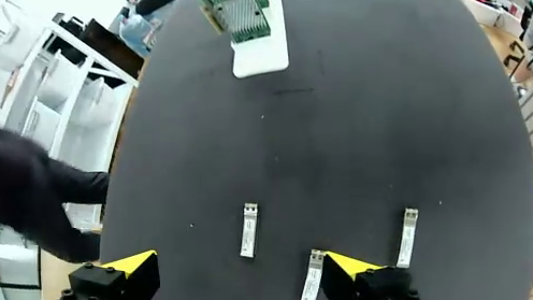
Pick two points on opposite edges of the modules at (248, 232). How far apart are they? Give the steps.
True size ≈ 5.8 cm
Endpoints: (247, 257), (251, 204)
Size in pixels = √((251 - 247)² + (257 - 204)²) = 53 px
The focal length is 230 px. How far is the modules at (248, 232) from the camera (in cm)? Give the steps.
Distance from the camera = focal length × true size / size in pixels = 230 × 5.8 / 53 = 25.2 cm
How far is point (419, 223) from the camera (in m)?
0.166
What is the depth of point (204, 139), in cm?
29.7
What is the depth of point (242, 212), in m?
0.247
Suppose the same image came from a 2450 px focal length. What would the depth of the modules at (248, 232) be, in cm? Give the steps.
Distance from the camera = focal length × true size / size in pixels = 2450 × 5.8 / 53 = 268.1 cm
